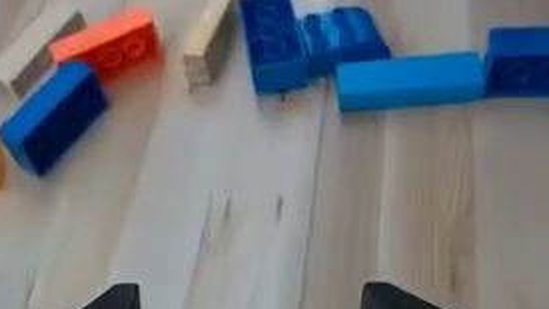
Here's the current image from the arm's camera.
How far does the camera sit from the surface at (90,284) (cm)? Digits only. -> 31.6
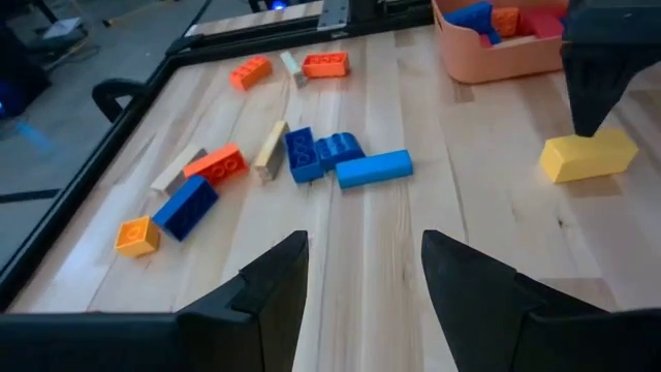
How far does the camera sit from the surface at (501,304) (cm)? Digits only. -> 6.4
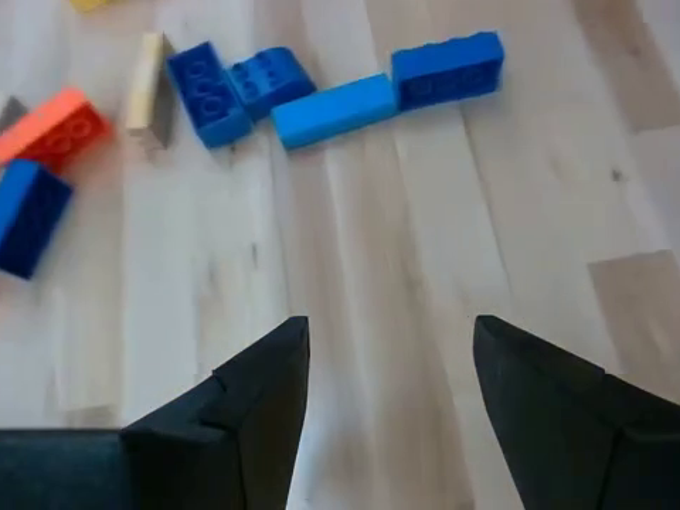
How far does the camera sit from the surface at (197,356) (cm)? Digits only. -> 25.4
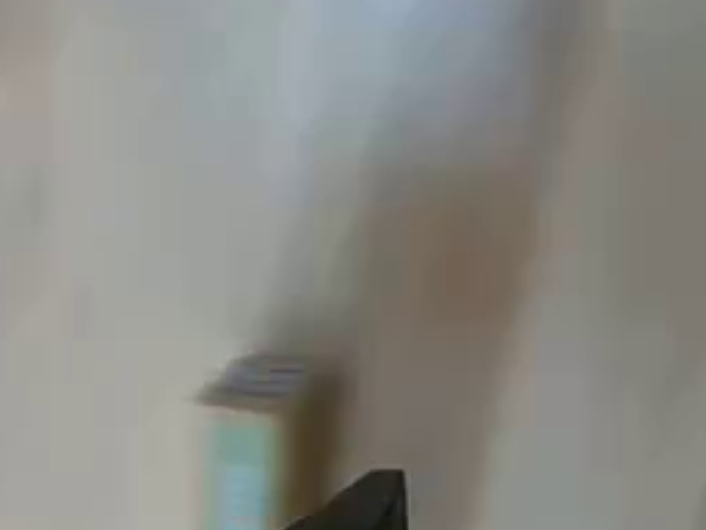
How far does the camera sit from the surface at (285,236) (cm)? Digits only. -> 16.9
